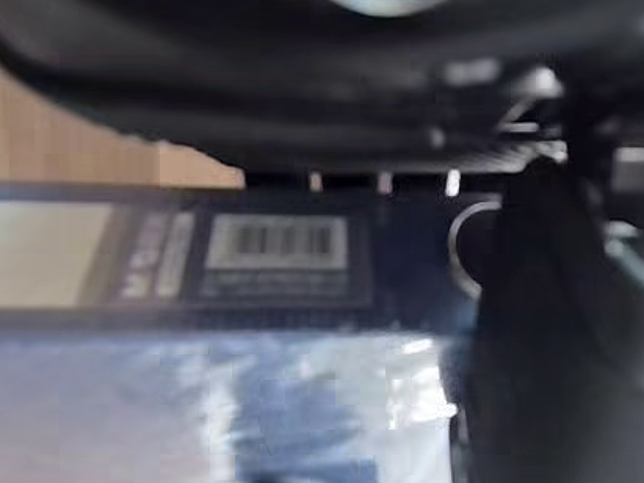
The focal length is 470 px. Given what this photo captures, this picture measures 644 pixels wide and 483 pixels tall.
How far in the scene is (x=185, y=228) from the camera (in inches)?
3.23

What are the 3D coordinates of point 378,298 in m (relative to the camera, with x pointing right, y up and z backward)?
(0.009, -0.009, -0.072)

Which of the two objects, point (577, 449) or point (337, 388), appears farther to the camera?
point (337, 388)

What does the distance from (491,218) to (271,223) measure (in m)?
0.037

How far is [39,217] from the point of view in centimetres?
8.6

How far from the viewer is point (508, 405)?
5.9cm

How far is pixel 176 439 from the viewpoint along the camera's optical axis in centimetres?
10.1

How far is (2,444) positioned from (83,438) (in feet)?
0.056

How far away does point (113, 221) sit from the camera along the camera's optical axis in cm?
8.4

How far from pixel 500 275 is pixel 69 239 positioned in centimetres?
6.9

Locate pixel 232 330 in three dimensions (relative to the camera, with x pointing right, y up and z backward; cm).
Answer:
(-1.3, -1.3, -7.1)

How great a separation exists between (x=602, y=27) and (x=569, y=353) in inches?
1.34

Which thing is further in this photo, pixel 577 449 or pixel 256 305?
pixel 256 305

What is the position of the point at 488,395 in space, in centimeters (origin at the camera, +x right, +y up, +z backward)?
(2.4, -2.2, -6.3)

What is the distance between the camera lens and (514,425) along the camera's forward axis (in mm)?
58

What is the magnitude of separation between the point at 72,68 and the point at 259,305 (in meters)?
0.038

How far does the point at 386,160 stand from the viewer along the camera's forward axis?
6.4 cm

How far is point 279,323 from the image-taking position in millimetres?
71

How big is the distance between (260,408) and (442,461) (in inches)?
1.80

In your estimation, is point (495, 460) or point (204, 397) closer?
point (495, 460)

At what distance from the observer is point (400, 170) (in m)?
0.069
